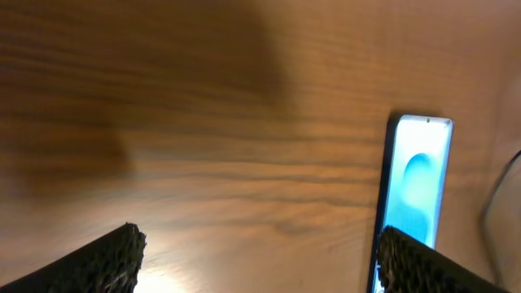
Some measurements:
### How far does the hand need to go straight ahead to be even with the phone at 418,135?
roughly 0.118m

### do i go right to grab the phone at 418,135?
yes

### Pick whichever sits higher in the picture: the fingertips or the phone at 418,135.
the phone at 418,135

